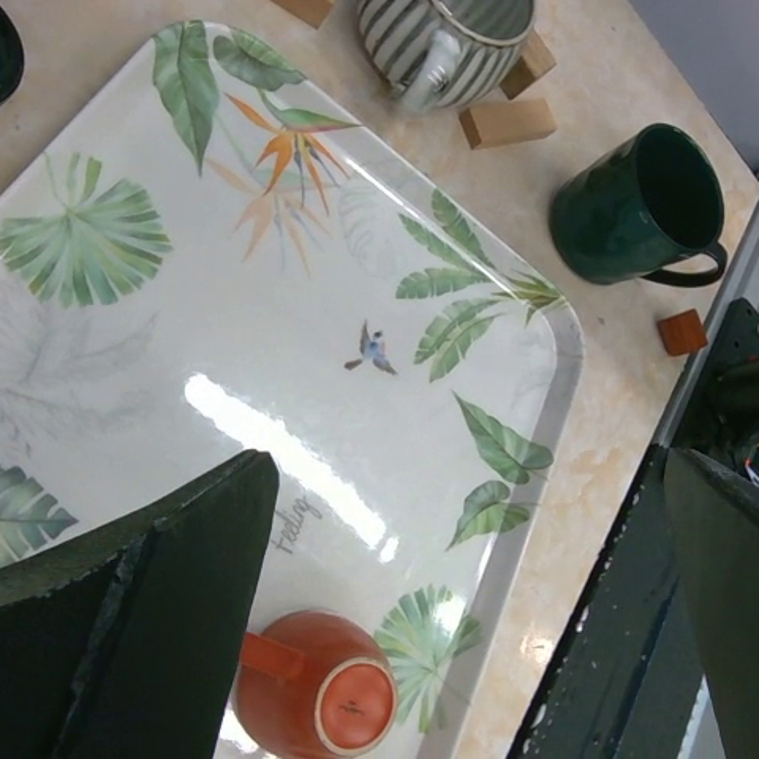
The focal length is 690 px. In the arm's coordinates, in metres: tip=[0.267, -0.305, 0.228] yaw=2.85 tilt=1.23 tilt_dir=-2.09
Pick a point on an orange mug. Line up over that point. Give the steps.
Orange mug: pixel (315, 688)
Going straight down, the gripper lands at: (228, 530)
Error right in the image ≈ 0.027 m
Error up in the image ≈ -0.064 m
Image right, in the arm's axes = (cos(yaw), sin(yaw)) = (cos(2.85), sin(2.85)) = (-0.958, 0.287)
Image up, in the arm's axes = (-sin(yaw), cos(yaw)) = (-0.287, -0.958)
Move = error right × image right + error up × image up = 0.027 × (-0.958, 0.287) + (-0.064) × (-0.287, -0.958) = (-0.007, 0.069) m
Goal = tip + move = (0.267, -0.305) + (-0.007, 0.069) = (0.260, -0.236) m
Distance to move = √((-0.007)² + 0.069²) = 0.069 m
Lined up before the move (within 0.02 m)? 0.069 ≥ 0.02, so no
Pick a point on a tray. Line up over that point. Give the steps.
Tray: pixel (222, 291)
Going straight down, the gripper lands at: (228, 530)
Error right in the image ≈ -0.016 m
Error up in the image ≈ 0.114 m
Image right, in the arm's axes = (cos(yaw), sin(yaw)) = (cos(2.85), sin(2.85)) = (-0.958, 0.287)
Image up, in the arm's axes = (-sin(yaw), cos(yaw)) = (-0.287, -0.958)
Move = error right × image right + error up × image up = -0.016 × (-0.958, 0.287) + 0.114 × (-0.287, -0.958) = (-0.017, -0.114) m
Goal = tip + move = (0.267, -0.305) + (-0.017, -0.114) = (0.250, -0.419) m
Distance to move = √((-0.017)² + (-0.114)²) = 0.115 m
Lined up before the move (within 0.02 m)? 0.115 ≥ 0.02, so no
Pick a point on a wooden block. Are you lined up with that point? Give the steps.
Wooden block: pixel (500, 125)
Going straight down, the gripper lands at: (228, 530)
Error right in the image ≈ 0.150 m
Error up in the image ≈ 0.274 m
Image right, in the arm's axes = (cos(yaw), sin(yaw)) = (cos(2.85), sin(2.85)) = (-0.958, 0.287)
Image up, in the arm's axes = (-sin(yaw), cos(yaw)) = (-0.287, -0.958)
Move = error right × image right + error up × image up = 0.150 × (-0.958, 0.287) + 0.274 × (-0.287, -0.958) = (-0.222, -0.219) m
Goal = tip + move = (0.267, -0.305) + (-0.222, -0.219) = (0.045, -0.524) m
Distance to move = √((-0.222)² + (-0.219)²) = 0.312 m
Lined up (within 0.02 m)? 0.312 ≥ 0.02, so no
